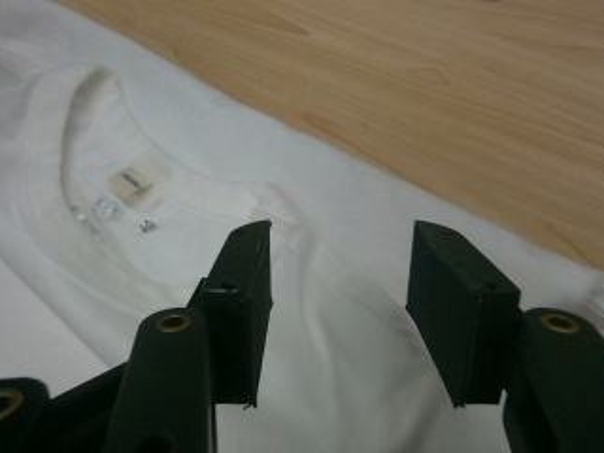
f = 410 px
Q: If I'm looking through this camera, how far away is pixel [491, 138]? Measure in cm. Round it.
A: Maybe 19 cm.
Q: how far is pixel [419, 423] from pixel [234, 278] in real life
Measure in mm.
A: They're about 90 mm apart.
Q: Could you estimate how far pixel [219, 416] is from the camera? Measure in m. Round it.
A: It's 0.13 m away.
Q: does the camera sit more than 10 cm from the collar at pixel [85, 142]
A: yes
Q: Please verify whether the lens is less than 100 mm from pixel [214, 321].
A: yes
